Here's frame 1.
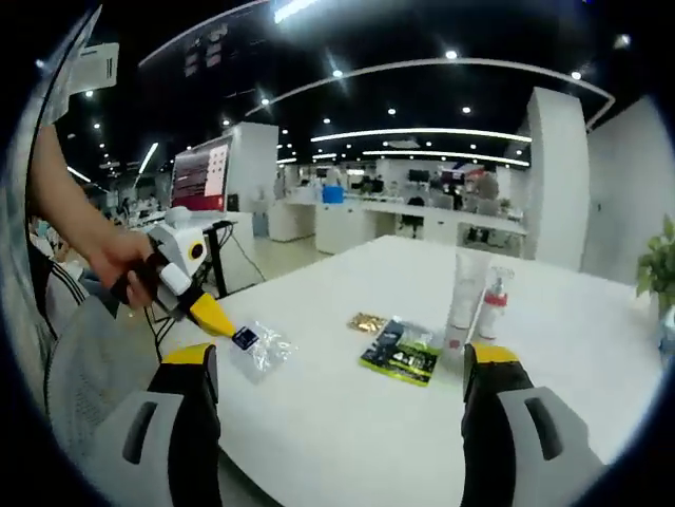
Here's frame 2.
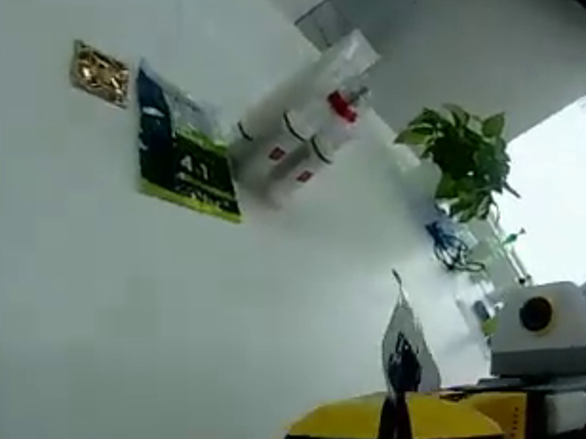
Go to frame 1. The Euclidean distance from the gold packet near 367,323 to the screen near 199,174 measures 636 mm.
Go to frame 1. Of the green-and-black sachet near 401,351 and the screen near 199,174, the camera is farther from the screen.
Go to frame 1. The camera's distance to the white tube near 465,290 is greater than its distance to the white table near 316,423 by 65 mm.
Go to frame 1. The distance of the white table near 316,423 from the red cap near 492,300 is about 289 mm.
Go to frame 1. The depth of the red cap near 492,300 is 261 mm.
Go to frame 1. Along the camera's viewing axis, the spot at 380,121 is 4574 mm out.
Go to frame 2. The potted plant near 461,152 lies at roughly 1080 mm from the camera.
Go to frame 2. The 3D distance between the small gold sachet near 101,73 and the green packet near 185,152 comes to 109 mm.
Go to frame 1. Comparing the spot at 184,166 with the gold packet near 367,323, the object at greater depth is the spot at 184,166.
